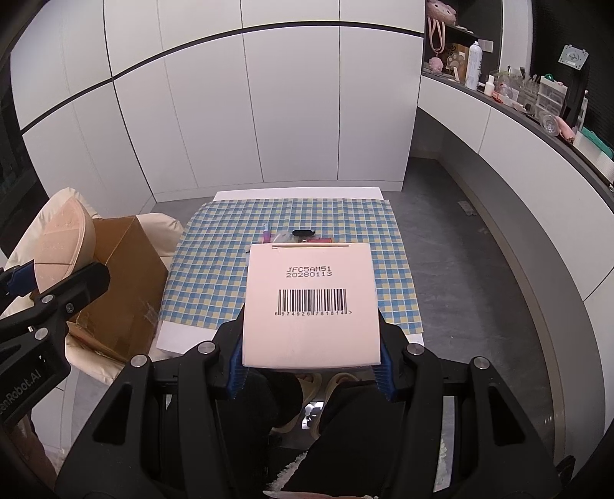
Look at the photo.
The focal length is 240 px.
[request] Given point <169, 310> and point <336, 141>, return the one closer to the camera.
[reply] point <169, 310>
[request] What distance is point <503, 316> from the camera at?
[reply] about 82.0 cm
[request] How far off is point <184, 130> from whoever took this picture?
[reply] about 117.0 cm
